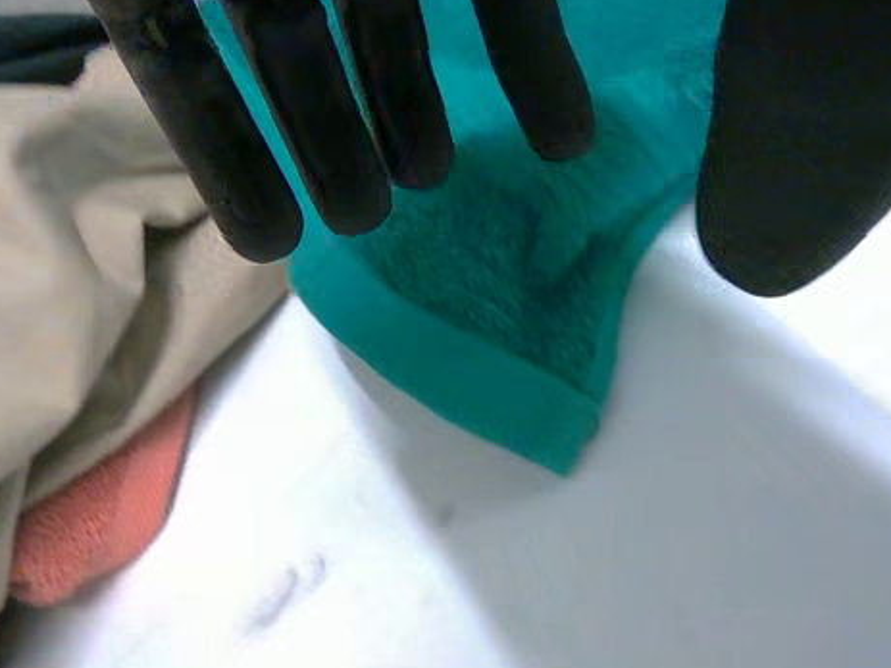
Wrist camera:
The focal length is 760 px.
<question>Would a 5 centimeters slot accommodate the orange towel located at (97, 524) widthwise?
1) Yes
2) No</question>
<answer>1)</answer>
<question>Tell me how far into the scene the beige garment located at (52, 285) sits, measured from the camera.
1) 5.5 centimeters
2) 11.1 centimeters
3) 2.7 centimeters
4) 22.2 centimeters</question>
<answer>4)</answer>
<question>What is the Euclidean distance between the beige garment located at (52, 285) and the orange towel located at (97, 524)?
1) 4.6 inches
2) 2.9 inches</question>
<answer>2)</answer>
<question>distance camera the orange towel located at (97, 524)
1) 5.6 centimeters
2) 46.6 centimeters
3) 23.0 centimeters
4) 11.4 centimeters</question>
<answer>3)</answer>
